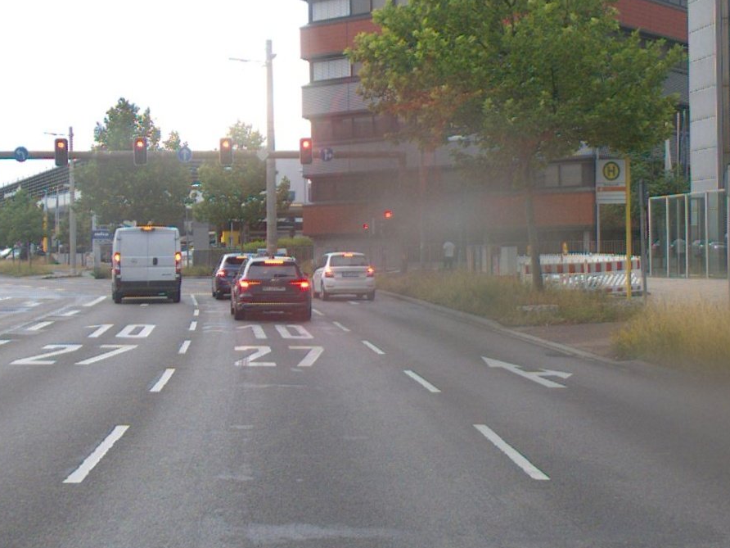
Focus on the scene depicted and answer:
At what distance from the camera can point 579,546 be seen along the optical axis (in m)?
7.19

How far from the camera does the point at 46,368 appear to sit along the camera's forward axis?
17956 mm

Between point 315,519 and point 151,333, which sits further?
point 151,333

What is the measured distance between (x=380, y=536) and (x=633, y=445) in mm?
4203

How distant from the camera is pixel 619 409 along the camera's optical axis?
1346 cm

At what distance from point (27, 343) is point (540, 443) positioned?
44.5 feet

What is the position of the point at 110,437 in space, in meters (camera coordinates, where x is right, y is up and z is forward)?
(-2.11, -1.30, 10.98)

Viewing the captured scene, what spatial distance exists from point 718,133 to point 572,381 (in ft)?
123

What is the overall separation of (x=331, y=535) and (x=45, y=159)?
47.5 m

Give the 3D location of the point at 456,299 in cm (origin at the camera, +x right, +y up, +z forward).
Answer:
(244, -64, 3530)

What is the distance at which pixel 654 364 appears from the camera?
18111 mm

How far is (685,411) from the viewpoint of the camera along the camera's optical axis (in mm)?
13394

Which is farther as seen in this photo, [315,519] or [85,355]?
[85,355]

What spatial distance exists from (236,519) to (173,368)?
1049 cm

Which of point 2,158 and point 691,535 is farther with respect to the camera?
point 2,158

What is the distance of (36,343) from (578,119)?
13084mm

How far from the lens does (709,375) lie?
16.3m

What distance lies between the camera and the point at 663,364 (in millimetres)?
17922

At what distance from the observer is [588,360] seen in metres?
20.0

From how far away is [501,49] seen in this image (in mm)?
30992

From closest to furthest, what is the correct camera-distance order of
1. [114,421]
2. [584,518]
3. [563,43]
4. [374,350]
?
[584,518], [114,421], [374,350], [563,43]

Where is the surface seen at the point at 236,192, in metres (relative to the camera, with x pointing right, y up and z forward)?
(-7.42, 4.46, 76.09)

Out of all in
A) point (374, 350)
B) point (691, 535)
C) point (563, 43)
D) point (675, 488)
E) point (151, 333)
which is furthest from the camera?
point (563, 43)
